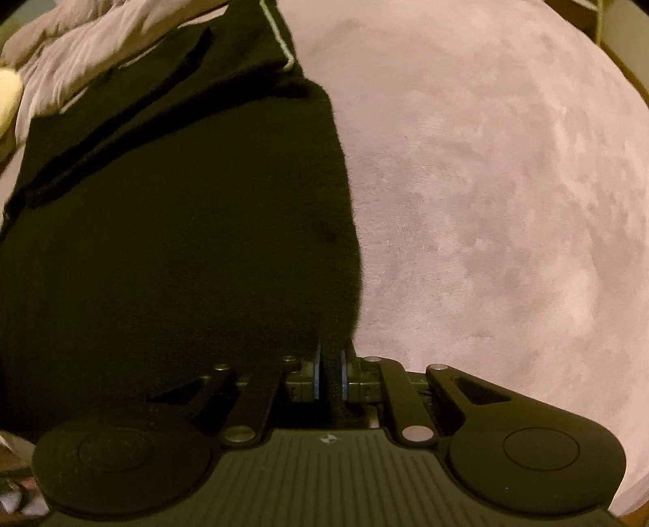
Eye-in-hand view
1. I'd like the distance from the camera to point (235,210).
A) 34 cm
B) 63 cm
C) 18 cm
C
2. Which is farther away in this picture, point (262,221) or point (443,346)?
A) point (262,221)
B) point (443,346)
A
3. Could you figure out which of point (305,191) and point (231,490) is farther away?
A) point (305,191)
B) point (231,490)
A
